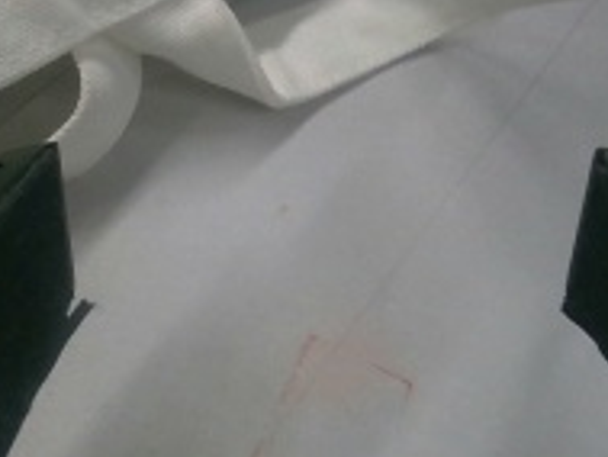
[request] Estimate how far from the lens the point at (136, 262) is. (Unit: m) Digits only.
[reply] 0.150
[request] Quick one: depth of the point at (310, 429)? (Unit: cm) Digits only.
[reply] 13.9
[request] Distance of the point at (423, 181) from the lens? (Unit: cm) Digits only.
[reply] 17.2
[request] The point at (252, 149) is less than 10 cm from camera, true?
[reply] no
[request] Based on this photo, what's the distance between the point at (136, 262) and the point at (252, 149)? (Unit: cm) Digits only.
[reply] 4.0
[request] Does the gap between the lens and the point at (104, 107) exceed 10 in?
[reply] no
